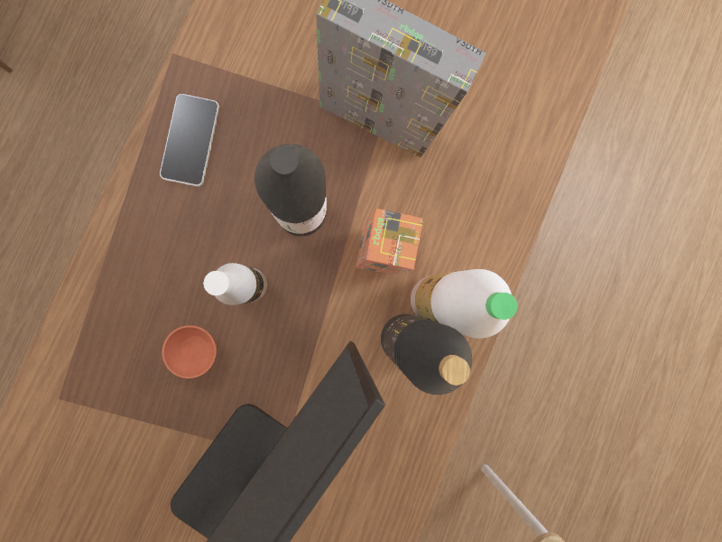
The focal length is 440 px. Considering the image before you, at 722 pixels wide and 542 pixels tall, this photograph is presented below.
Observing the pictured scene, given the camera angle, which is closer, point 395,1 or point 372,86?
point 372,86

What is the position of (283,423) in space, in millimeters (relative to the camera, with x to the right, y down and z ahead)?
(-133, 263, 759)

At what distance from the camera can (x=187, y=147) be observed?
75.8cm

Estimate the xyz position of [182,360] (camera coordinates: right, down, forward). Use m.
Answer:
(-0.302, 0.152, 0.744)

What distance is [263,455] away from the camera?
0.744 metres

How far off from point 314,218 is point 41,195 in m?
1.308

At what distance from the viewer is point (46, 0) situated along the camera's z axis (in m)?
1.489

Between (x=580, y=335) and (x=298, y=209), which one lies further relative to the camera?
(x=580, y=335)

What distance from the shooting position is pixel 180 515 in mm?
730

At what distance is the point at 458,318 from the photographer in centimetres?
54.2

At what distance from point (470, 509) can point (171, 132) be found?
149.5 centimetres

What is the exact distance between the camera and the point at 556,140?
2.692 feet

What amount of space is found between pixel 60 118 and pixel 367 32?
4.633 ft

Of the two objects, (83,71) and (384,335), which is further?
(83,71)

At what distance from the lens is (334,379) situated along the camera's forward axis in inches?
22.31

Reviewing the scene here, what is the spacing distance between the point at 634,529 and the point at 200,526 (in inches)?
62.38

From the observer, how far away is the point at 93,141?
148.2 centimetres

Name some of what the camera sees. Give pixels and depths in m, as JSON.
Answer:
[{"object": "box", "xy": [389, 242], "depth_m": 0.578}, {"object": "bottle", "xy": [292, 188], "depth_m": 0.504}, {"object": "phone", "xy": [189, 140], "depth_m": 0.758}]
